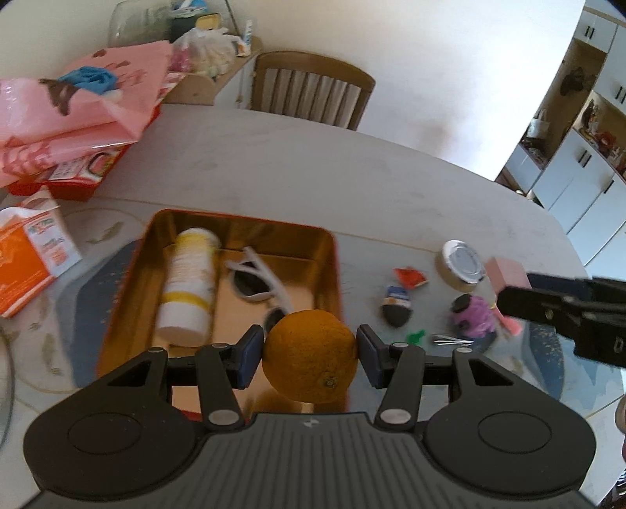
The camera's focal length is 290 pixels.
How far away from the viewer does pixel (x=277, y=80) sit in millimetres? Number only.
971
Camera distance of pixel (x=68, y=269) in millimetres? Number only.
257
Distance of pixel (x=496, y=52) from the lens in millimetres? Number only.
806
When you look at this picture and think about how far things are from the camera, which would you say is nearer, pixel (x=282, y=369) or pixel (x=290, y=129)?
pixel (x=282, y=369)
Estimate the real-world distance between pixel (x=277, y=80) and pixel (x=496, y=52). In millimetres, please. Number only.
948
